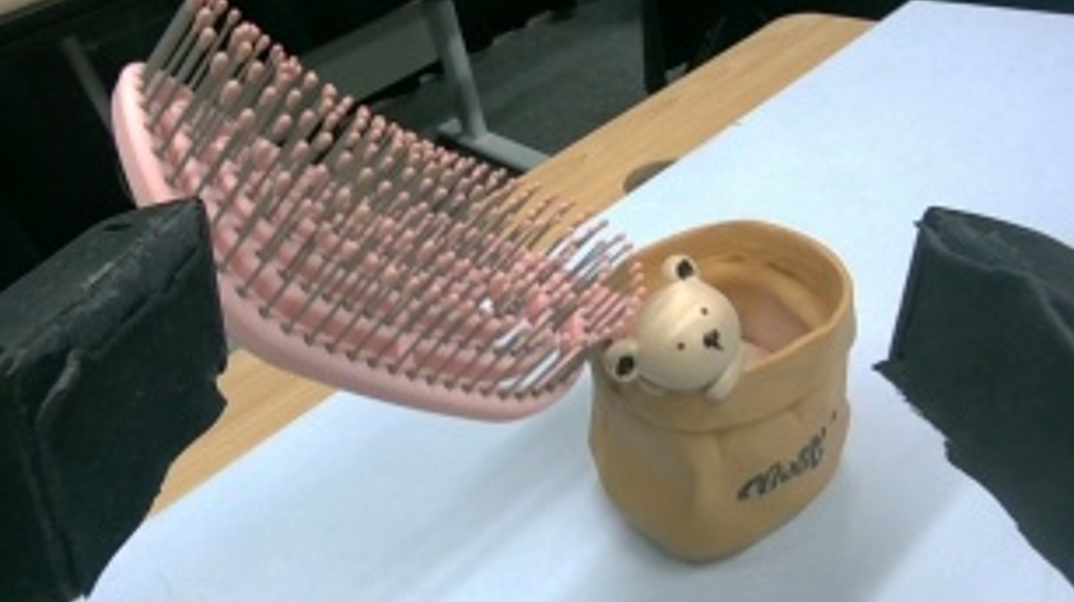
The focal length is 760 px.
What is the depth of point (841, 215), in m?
0.362
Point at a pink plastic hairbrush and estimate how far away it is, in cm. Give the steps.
Pixel: (358, 278)
Endpoints: (116, 98), (573, 377)
Apparent size = sqrt((573 - 116)**2 + (377 - 98)**2) = 535 px
Actual size ~ 10.8 cm
Depth = focal length * actual size / apparent size = 760 * 10.8 / 535 = 15.3 cm
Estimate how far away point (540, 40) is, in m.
2.362
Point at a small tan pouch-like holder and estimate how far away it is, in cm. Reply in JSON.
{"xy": [711, 467], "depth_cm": 21.3}
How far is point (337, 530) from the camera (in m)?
0.284
